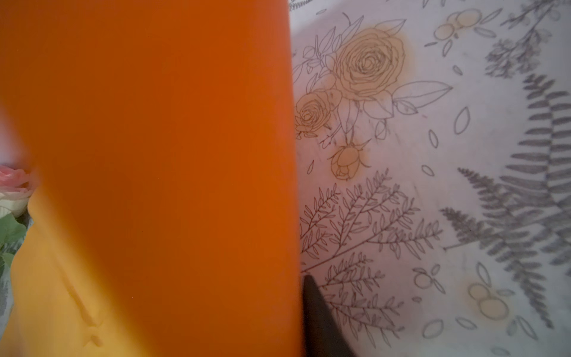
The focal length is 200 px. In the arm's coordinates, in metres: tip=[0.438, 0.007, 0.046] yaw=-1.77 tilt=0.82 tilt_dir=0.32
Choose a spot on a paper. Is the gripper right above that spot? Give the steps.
Paper: at (433, 86)
Spot straight below the gripper: (302, 274)
Error right in the image: about 0.075 m
Error up in the image: about 0.092 m
Image right, in the arm's axes = (cos(yaw), sin(yaw)) = (cos(-1.77), sin(-1.77)) = (-0.198, -0.980)
Image up, in the arm's axes = (-sin(yaw), cos(yaw)) = (0.980, -0.198)
Move = error right * image right + error up * image up = 0.075 * (-0.198, -0.980) + 0.092 * (0.980, -0.198) = (0.075, -0.092) m
Target = tip + move = (0.438, 0.007) + (0.075, -0.092) = (0.513, -0.085) m
Distance to move = sqrt(0.075^2 + (-0.092)^2) = 0.119 m
Lined up (within 0.02 m)? 0.119 >= 0.02, so no
